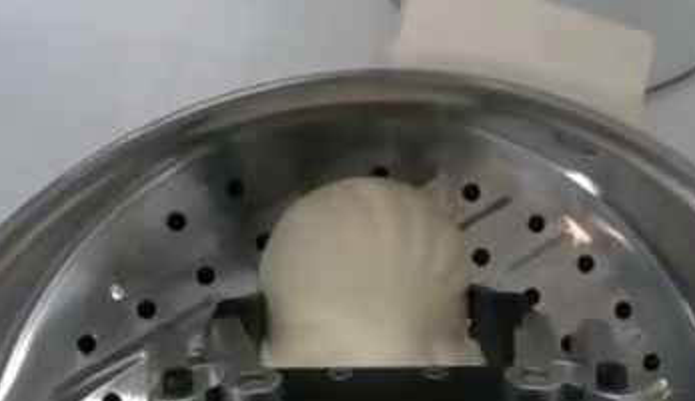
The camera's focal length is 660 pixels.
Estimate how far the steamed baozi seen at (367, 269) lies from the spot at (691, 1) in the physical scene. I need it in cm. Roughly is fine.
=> Approximately 30 centimeters
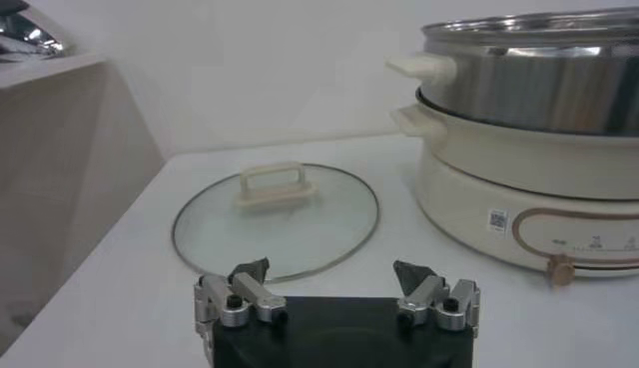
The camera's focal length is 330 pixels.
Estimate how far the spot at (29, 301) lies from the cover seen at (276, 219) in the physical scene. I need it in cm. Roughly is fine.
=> Approximately 82 centimeters
